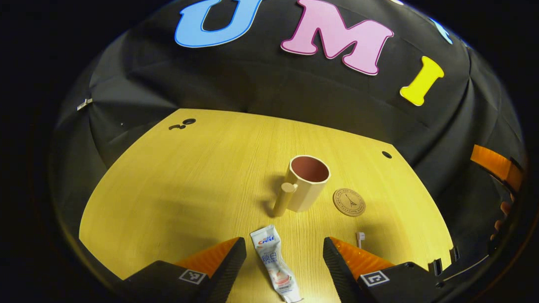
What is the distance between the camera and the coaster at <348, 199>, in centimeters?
35.9 centimeters
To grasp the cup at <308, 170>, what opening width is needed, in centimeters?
6.7 centimeters
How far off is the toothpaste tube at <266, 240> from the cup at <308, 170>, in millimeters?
167 millimeters
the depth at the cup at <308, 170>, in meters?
0.309 meters
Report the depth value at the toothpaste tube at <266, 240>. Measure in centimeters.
24.2 centimeters
